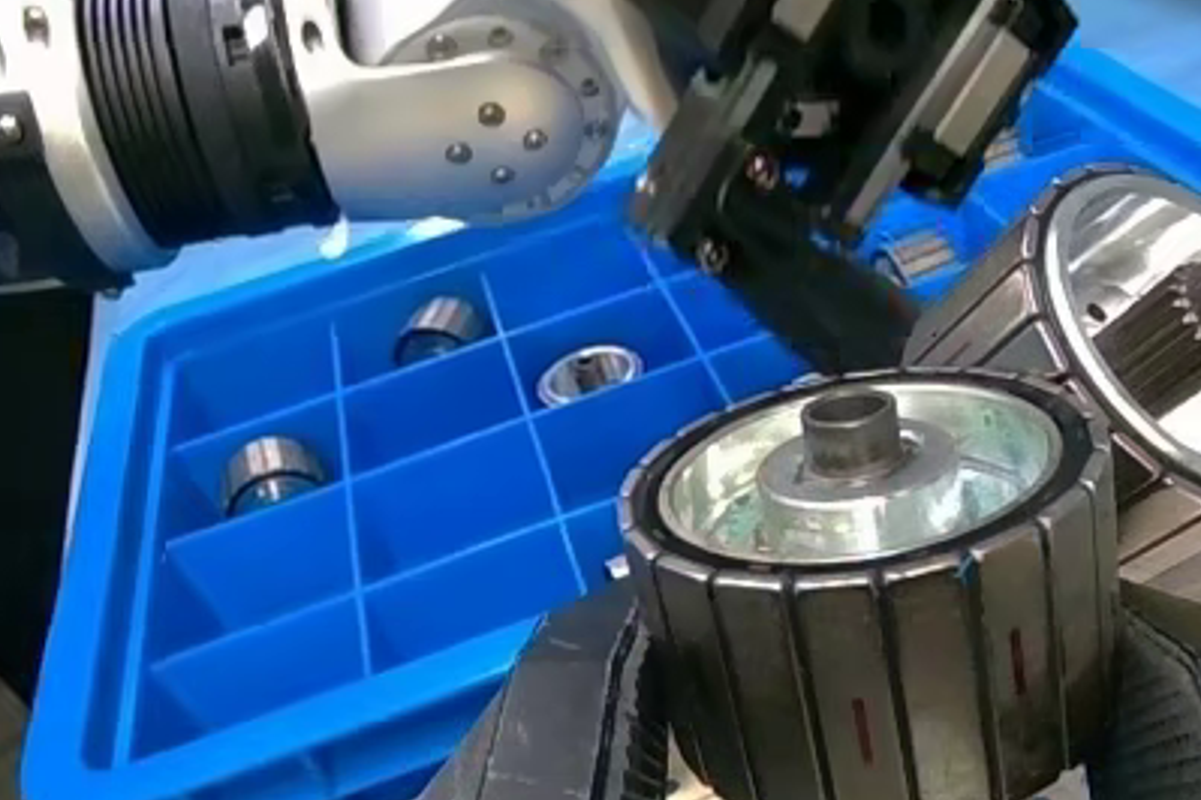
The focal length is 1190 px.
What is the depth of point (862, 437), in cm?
8.5
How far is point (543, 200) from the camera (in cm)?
26.3
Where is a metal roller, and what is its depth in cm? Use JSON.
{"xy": [865, 587], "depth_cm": 7.5}
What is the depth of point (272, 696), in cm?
30.8
